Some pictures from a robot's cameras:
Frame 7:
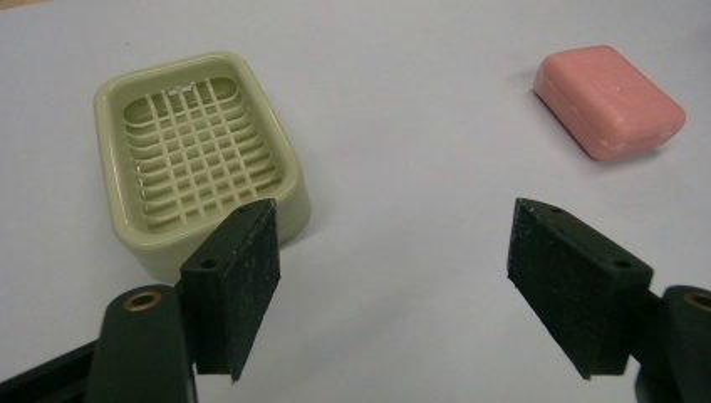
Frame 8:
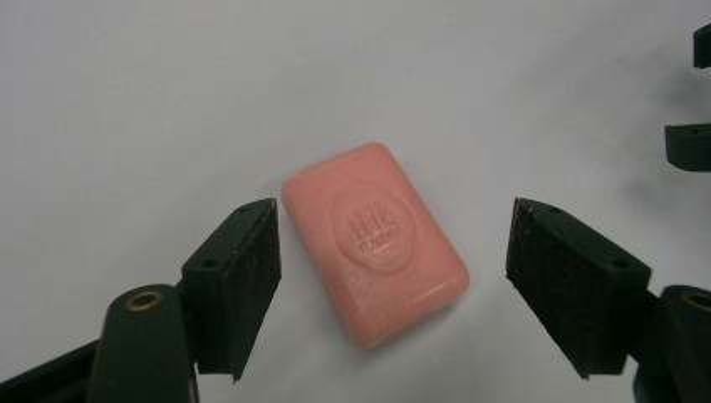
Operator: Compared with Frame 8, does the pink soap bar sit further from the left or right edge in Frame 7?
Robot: Left.
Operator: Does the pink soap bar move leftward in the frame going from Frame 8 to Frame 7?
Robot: No.
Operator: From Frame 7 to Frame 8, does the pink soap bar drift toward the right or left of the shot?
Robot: Left.
